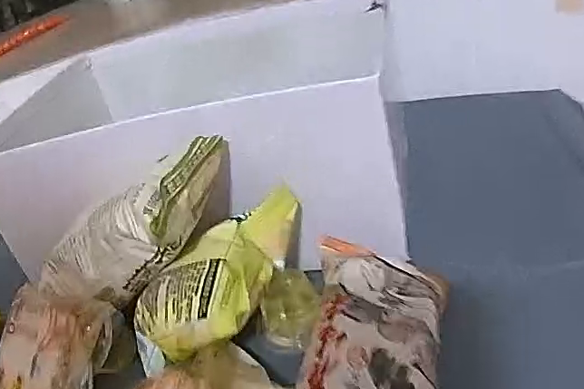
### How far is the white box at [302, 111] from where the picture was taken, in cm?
The camera is 27.4 cm from the white box at [302, 111].

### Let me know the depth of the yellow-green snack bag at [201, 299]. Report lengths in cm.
Looks like 25.4 cm.

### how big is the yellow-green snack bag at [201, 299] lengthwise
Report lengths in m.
My estimate is 0.100 m.

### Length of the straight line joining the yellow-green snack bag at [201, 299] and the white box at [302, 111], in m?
It comes to 0.107 m.

